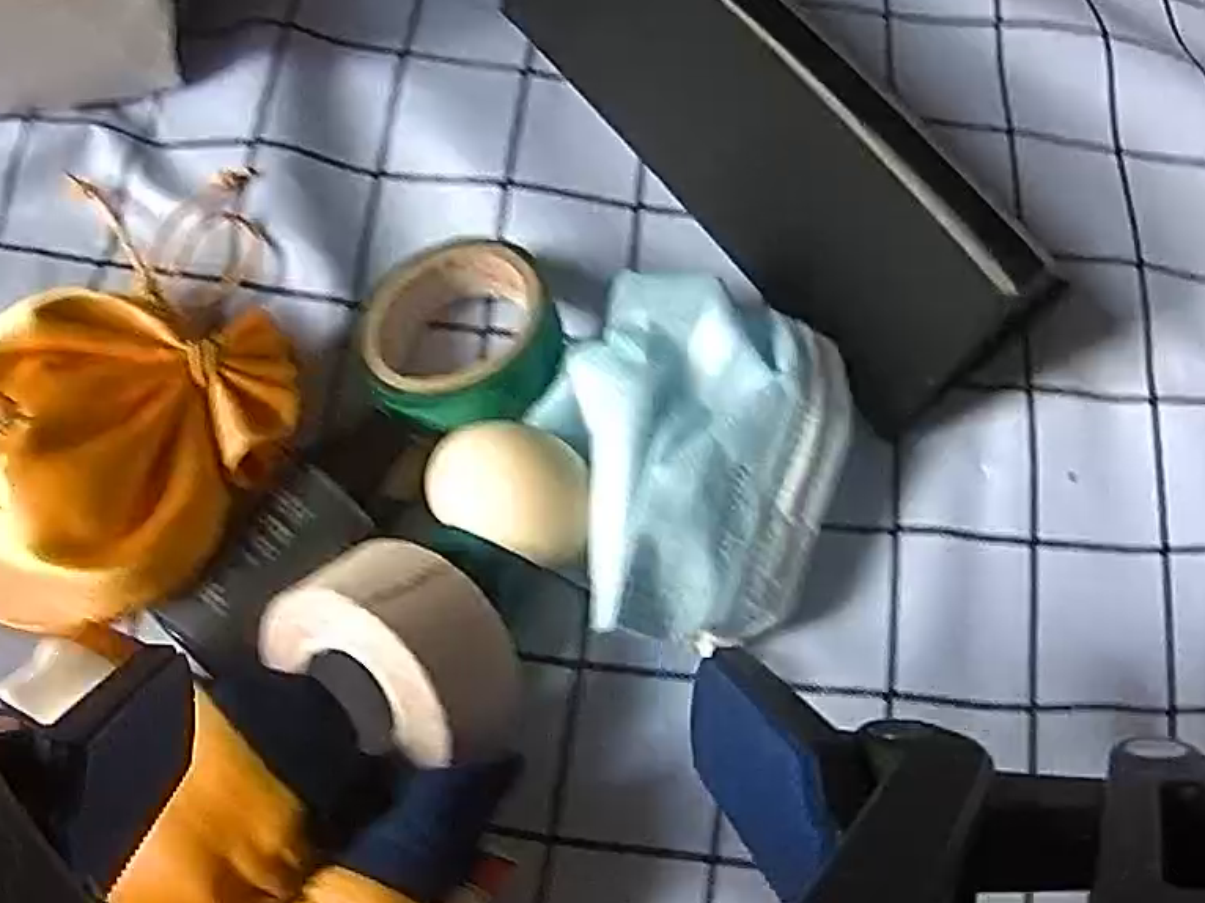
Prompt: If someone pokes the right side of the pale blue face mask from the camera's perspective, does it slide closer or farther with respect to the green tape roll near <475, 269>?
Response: Closer

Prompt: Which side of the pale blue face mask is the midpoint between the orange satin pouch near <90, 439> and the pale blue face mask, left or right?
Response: Left

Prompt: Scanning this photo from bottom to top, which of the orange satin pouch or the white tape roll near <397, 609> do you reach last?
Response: The orange satin pouch

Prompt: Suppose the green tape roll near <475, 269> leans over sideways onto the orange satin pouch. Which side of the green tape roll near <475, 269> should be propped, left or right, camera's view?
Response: Left

